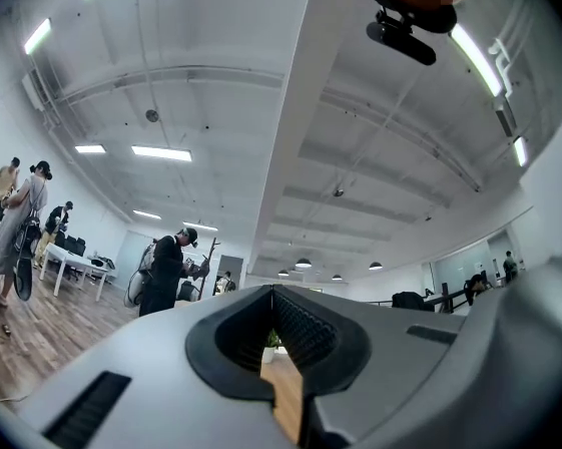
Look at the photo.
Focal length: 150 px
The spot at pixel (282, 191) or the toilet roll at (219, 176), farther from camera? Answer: I can't tell, because I don't see any toilet roll.
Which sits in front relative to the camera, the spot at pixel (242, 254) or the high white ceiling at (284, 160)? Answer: The high white ceiling at (284, 160).
